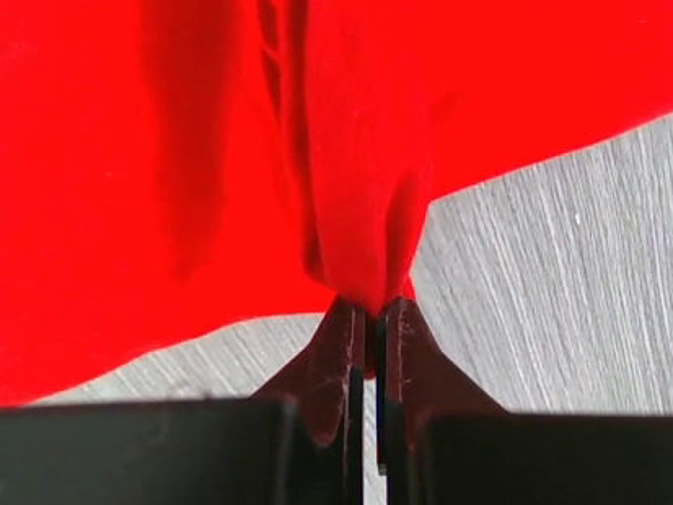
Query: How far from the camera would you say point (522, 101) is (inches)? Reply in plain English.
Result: Looking through the camera, point (522, 101) is about 7.6 in away.
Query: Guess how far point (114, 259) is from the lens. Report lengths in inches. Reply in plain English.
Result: The distance from the camera to point (114, 259) is 7.2 in.
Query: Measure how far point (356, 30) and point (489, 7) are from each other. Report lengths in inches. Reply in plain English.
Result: The straight-line distance between point (356, 30) and point (489, 7) is 1.9 in.
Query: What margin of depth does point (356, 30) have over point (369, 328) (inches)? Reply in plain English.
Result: The distance from the camera to point (356, 30) minus the distance to point (369, 328) comes out to 1.4 in.
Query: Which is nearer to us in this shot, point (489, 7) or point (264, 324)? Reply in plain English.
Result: Between point (489, 7) and point (264, 324), the one closer to the camera is point (489, 7).
